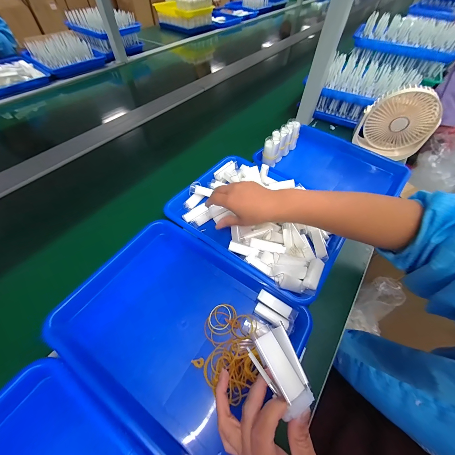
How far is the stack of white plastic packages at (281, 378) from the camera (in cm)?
20.4
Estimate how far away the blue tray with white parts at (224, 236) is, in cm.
42.5
